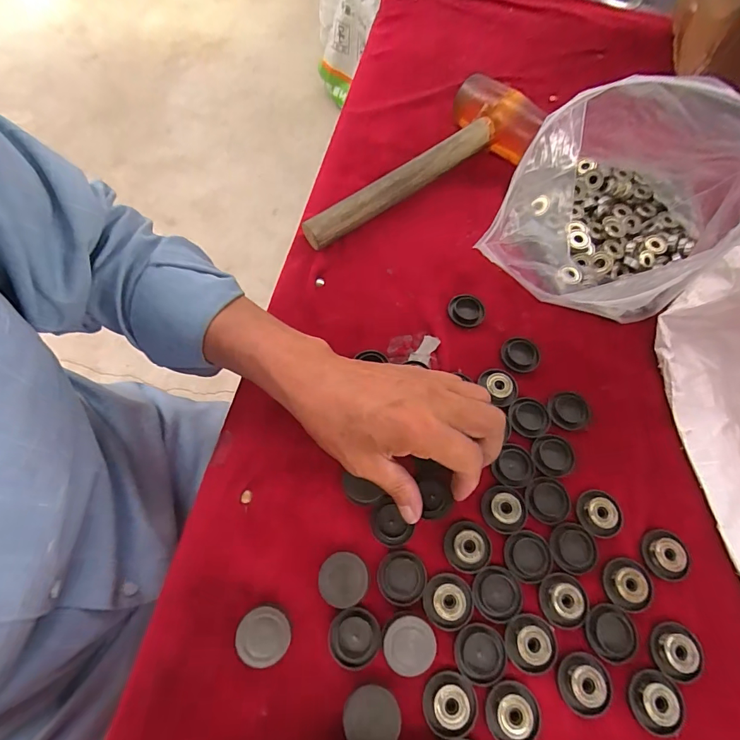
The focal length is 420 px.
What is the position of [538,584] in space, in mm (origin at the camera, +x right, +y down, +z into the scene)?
(115, 146, 290)

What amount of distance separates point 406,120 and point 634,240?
0.933ft

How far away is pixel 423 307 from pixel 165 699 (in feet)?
1.105

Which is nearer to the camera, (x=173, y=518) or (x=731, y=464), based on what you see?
(x=731, y=464)

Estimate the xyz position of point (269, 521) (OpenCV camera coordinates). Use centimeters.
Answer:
(-7.3, 11.0, 30.6)

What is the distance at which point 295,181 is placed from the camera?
56.68 inches

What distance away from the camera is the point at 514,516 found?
304 millimetres

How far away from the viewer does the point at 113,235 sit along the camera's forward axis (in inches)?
12.12

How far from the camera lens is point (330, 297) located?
15.27 inches

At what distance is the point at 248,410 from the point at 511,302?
0.250 m

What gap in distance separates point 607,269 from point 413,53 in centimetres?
38.2

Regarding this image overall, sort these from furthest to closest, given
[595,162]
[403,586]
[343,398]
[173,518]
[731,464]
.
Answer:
1. [595,162]
2. [173,518]
3. [731,464]
4. [403,586]
5. [343,398]

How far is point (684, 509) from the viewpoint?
316mm

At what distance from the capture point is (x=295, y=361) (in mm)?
275

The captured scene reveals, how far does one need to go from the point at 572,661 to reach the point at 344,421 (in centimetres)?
21.5

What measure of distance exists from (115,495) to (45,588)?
0.287 feet

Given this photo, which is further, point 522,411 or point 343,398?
point 522,411

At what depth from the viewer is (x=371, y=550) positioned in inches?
11.65

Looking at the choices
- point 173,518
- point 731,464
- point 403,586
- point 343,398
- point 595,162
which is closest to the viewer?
point 343,398

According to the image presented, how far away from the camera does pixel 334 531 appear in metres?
0.300

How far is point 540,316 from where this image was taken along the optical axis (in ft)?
1.262

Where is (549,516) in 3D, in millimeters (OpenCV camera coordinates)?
(130, 106, 309)
